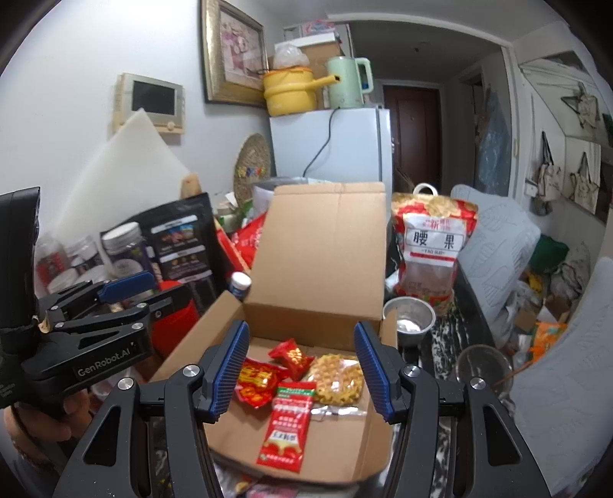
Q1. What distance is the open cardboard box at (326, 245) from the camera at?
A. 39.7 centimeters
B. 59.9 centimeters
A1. A

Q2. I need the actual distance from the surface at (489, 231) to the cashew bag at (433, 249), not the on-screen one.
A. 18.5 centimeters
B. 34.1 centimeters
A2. B

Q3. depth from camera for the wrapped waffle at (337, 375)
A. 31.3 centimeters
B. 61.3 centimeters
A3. A

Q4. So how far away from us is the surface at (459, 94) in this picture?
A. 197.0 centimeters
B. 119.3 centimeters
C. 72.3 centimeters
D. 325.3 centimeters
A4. A

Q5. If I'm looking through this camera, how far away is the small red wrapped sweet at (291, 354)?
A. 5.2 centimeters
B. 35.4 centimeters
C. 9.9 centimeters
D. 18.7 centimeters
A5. B

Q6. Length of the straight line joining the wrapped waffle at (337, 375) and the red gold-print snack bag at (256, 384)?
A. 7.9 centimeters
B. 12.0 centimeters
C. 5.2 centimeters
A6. B

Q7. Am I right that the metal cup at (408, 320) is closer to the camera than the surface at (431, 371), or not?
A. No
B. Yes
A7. A

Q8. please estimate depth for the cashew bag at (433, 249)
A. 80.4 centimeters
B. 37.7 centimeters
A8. B

